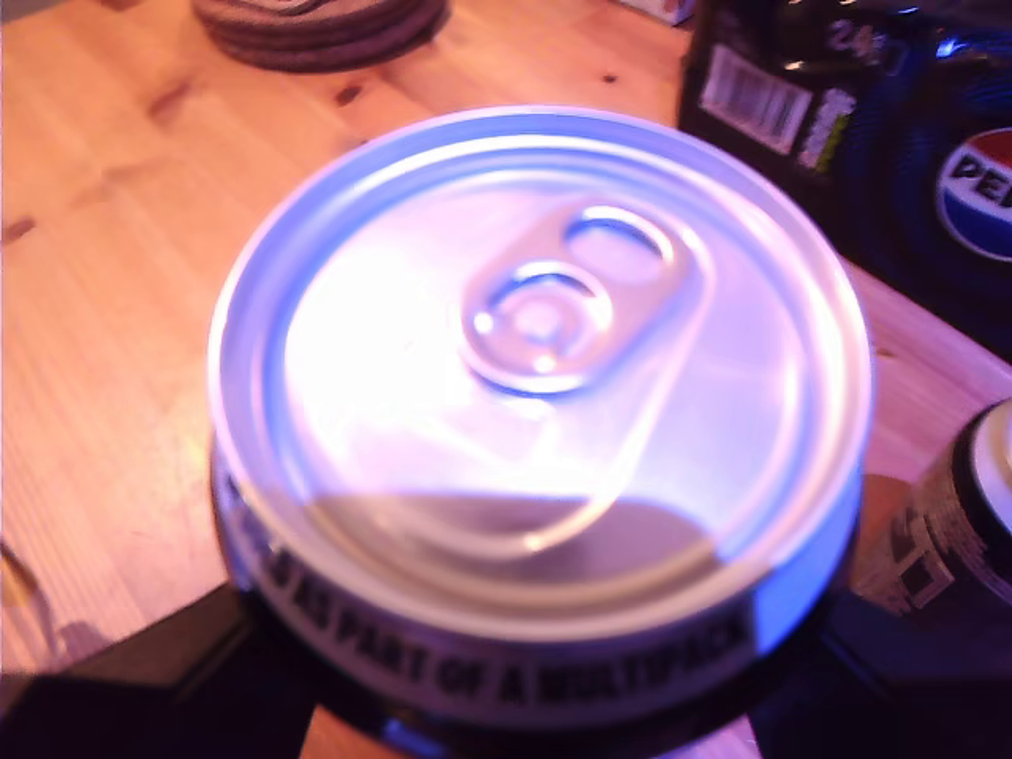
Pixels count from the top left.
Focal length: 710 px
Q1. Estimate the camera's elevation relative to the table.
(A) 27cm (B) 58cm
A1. A

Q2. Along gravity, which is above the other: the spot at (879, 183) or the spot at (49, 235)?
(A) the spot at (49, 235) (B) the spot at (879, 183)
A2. B

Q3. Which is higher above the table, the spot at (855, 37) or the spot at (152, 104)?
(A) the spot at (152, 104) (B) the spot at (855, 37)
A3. B

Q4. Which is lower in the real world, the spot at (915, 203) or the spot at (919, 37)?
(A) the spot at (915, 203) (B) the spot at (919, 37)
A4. A

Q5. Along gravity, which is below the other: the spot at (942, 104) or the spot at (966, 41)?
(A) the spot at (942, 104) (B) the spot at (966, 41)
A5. A

